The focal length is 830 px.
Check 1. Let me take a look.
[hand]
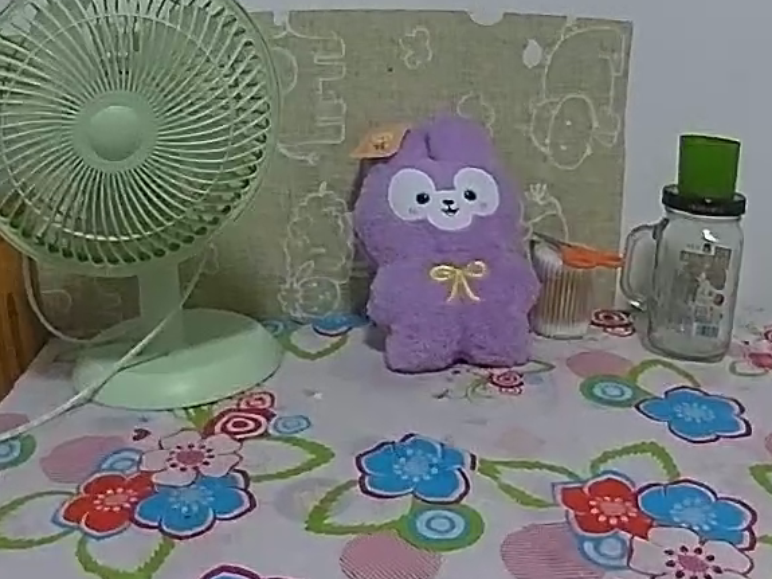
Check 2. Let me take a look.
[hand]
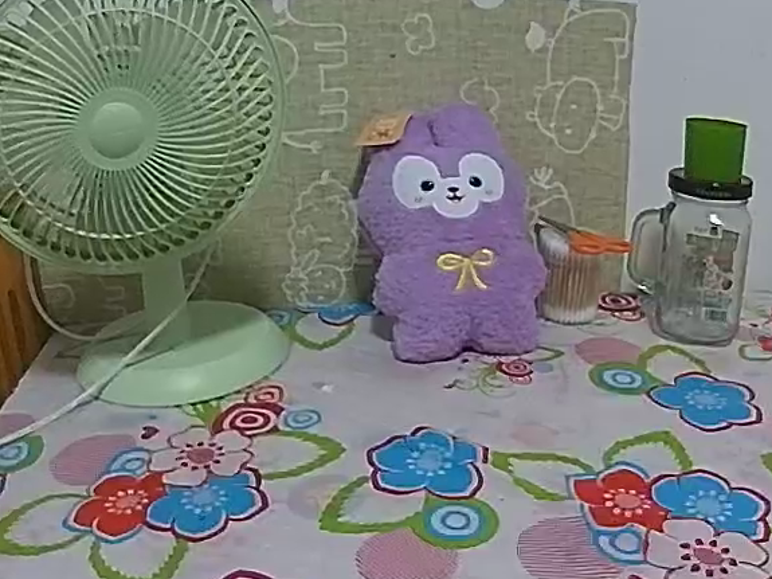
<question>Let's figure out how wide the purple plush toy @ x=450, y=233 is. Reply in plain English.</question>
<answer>For the purple plush toy @ x=450, y=233, the width is 12.8 cm.</answer>
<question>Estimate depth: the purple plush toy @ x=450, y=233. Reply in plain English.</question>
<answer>From the viewpoint of this photo, the purple plush toy @ x=450, y=233 is 63.8 cm away.</answer>
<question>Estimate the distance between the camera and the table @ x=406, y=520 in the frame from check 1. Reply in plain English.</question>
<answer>The table @ x=406, y=520 in the frame from check 1 appears at a camera distance of 46.7 cm.</answer>
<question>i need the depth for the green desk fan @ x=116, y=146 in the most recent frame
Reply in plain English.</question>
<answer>The green desk fan @ x=116, y=146 in the most recent frame appears at a camera distance of 46.4 cm.</answer>
